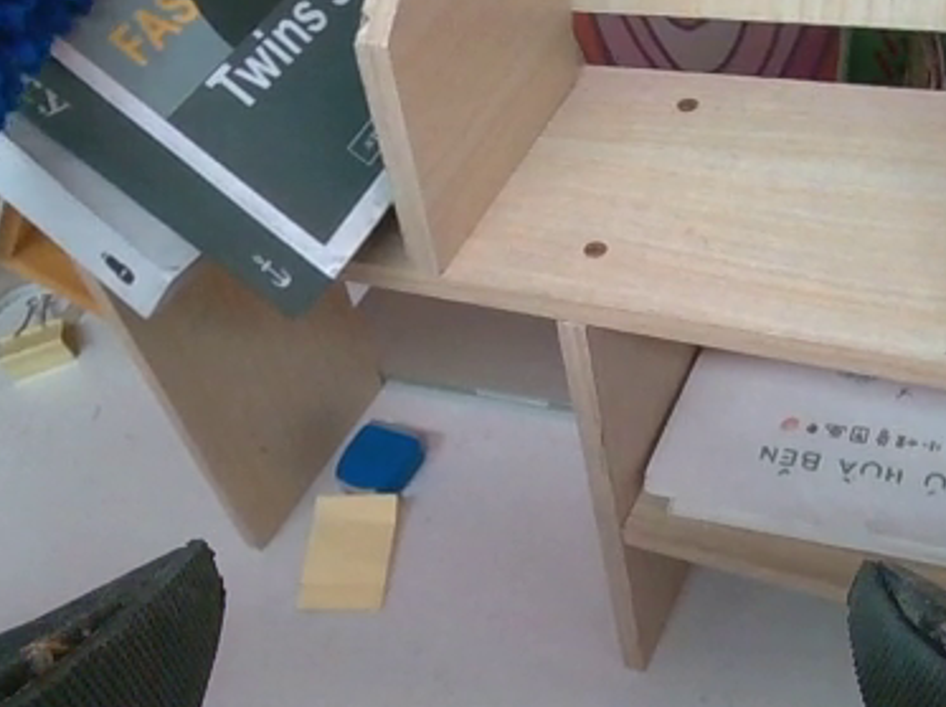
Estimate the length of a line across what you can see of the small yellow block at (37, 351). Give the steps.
Physical span: about 5.8 cm
Edges: (2, 365), (75, 336)
Span in pixels = sqrt((75 - 2)^2 + (365 - 336)^2) = 79 px
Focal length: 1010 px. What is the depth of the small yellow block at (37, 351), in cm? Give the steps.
Depth = focal length * physical span / span in pixels = 1010 * 5.8 / 79 = 74.2 cm
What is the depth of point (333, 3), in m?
0.349
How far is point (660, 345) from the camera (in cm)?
42.1
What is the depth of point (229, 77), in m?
0.320
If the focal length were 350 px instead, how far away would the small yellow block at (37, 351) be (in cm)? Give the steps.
Depth = focal length * physical span / span in pixels = 350 * 5.8 / 79 = 25.7 cm
